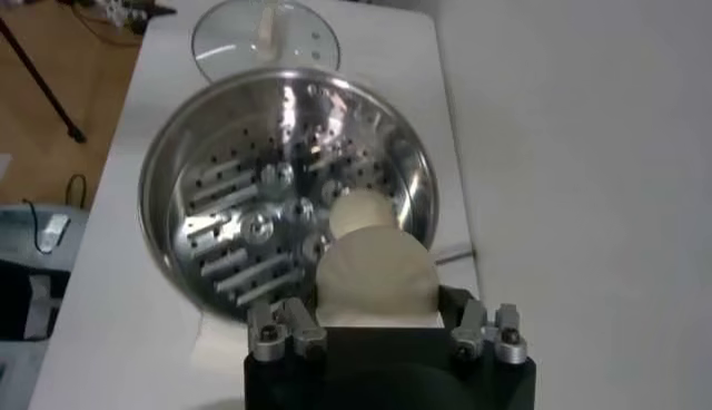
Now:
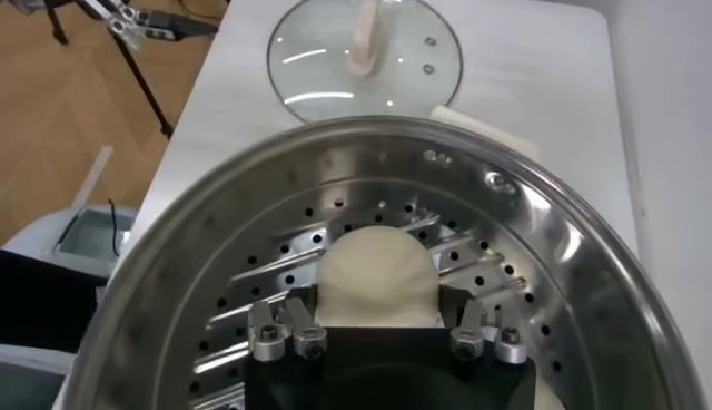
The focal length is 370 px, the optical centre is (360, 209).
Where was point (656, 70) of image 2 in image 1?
[459, 52]
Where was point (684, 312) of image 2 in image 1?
[478, 188]
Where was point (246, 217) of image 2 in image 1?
[210, 135]
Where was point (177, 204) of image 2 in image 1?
[178, 116]
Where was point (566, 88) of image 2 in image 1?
[411, 66]
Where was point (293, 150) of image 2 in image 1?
[237, 89]
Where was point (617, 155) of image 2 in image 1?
[444, 107]
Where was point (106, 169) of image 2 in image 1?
[7, 177]
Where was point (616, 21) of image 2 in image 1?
[439, 20]
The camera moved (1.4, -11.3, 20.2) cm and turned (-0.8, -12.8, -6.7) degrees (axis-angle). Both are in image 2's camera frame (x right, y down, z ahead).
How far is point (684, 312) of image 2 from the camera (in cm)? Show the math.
Same point in image 1: (478, 188)
Lens distortion: small
With the camera's turn undone = (478, 188) rotated by (0.8, 12.8, 6.7) degrees = (580, 201)
Disparity in y = 201 - 312 = -111 px
Pixels from centre = 201 - 209 = -8 px
Depth = (focal length · move down - pixels from centre · move ahead) / disparity = (370 · (-11.3) - (-8) · 20.2) / (-111) = (-4181 - (-161.6)) / (-111) = -4019.4 / (-111) = 36.2 cm
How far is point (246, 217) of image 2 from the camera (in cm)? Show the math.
Same point in image 1: (210, 135)
Lens distortion: small
With the camera's turn undone = (210, 135) rotated by (0.8, 12.8, 6.7) degrees = (308, 123)
Disparity in y = 123 - 217 = -94 px
Pixels from centre = 123 - 209 = -86 px
Depth = (focal length · move down - pixels from centre · move ahead) / disparity = (370 · (-11.3) - (-86) · 20.2) / (-94) = (-4181 - (-1737.2)) / (-94) = -2443.8 / (-94) = 26.0 cm
